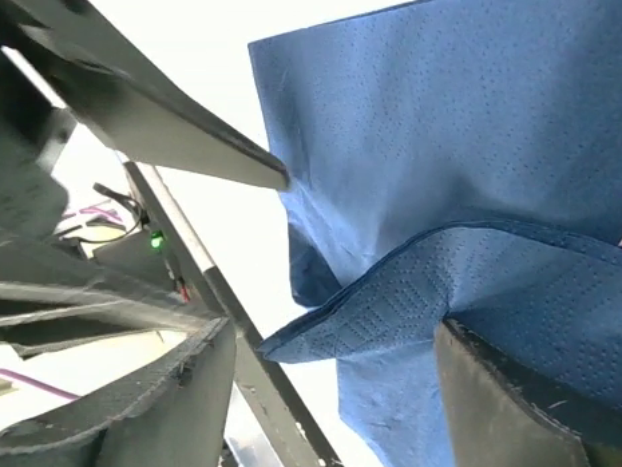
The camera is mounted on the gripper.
Q: I'm wondering how far the blue napkin at 549,114 is from point 42,106. Measure in centimetres. Tell me briefly.
A: They're about 16.7 cm apart.
Q: From where this photo was taken, how far away is the blue napkin at 549,114 in centimetres? Tell me briefly.
A: It's 9.7 cm away.
Q: In this picture, how far from the camera is point 159,443 in centimetres? Tell me briefly.
A: It's roughly 8.7 cm from the lens.
Q: So which is further, point 344,341 or point 56,110? Tell me briefly.
A: The more distant is point 56,110.
Q: For this image, determine the depth of point 66,435. Measure in centimetres. Tell me briefly.
A: 6.7 cm.
Q: How far off is point 117,62 from whoever took this picture in centimetres? Tell me briefly.
A: Somewhere near 16.3 cm.
